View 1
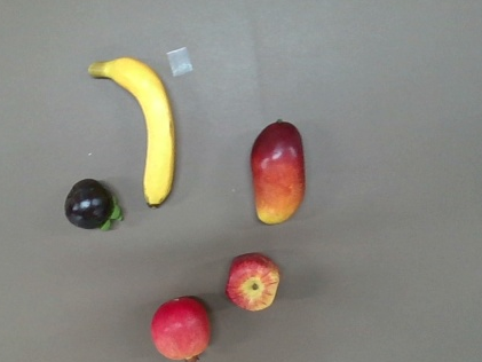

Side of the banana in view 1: left.
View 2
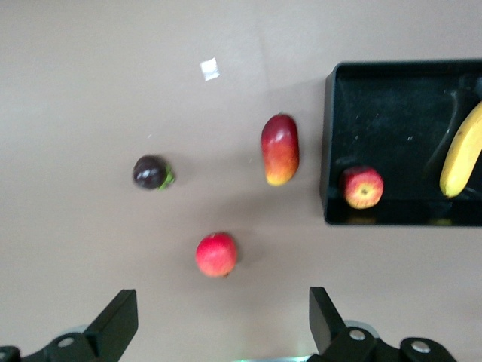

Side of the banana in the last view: right.
